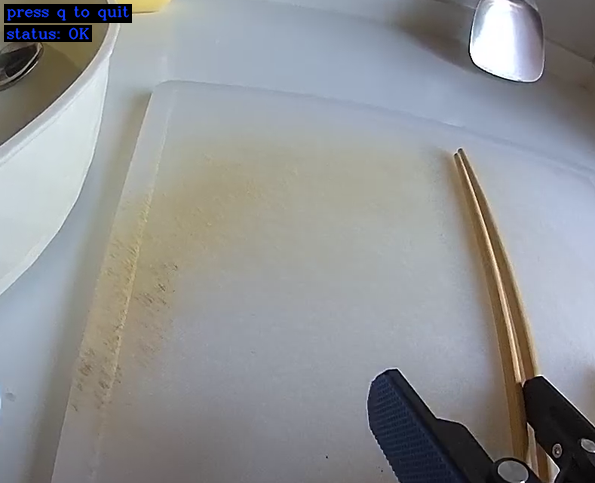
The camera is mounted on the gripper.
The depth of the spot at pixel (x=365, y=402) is 159 mm.
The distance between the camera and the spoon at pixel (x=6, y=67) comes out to 206 mm.
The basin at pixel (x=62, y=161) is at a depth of 141 mm.
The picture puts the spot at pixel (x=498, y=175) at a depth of 278 mm.
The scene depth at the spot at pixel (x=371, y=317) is 183 mm.
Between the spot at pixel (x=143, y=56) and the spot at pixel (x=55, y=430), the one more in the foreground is the spot at pixel (x=55, y=430).
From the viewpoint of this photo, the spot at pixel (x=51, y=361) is 145 mm away.
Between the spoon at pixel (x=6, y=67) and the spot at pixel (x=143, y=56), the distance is 108 mm.
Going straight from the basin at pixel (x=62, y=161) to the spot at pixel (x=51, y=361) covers 72 mm.
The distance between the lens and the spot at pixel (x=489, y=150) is 295 mm.
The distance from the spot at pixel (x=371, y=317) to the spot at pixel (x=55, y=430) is 125 mm.
